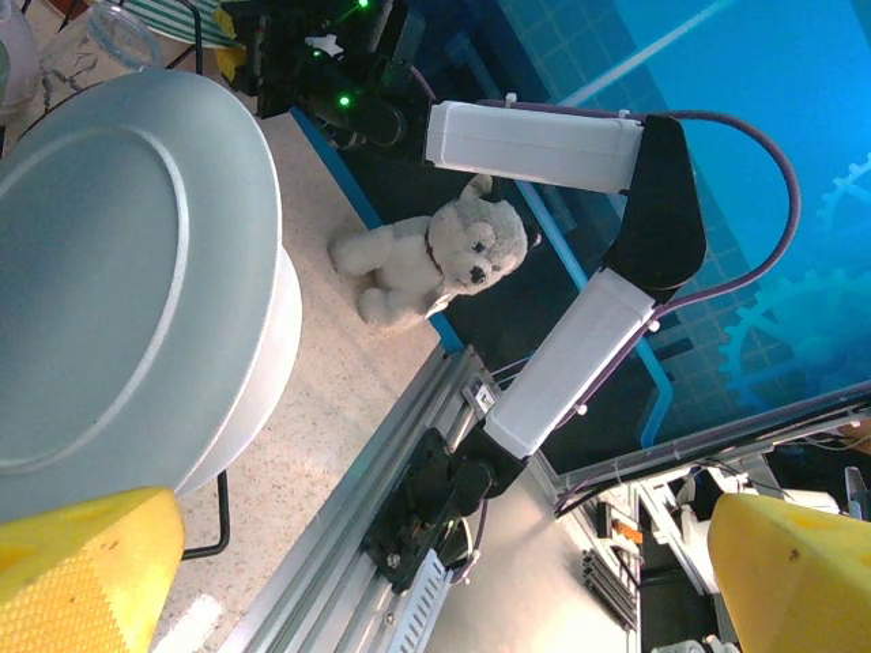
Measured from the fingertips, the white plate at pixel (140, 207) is 214mm away.
